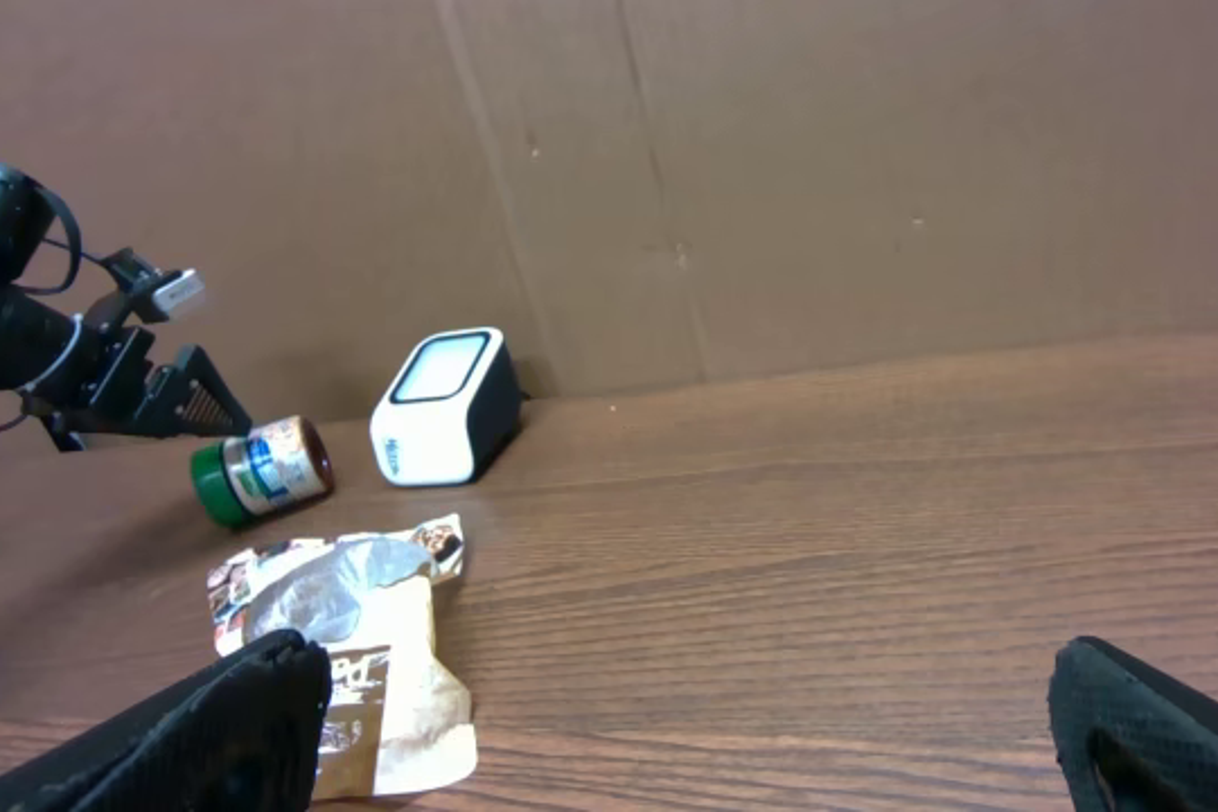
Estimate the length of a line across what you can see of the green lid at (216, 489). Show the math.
Actual span ≈ 6.5 cm
Endpoints: (200, 449), (232, 526)
Apparent span = √((232 - 200)² + (526 - 449)²) = 83 px
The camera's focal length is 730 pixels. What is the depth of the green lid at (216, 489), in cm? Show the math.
Depth = focal length × actual span / apparent span = 730 × 6.5 / 83 = 57.2 cm
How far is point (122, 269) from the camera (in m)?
0.533
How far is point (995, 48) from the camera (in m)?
0.499
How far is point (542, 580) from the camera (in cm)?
43.8
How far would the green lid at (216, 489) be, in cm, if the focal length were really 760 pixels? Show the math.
Depth = focal length × actual span / apparent span = 760 × 6.5 / 83 = 59.5 cm
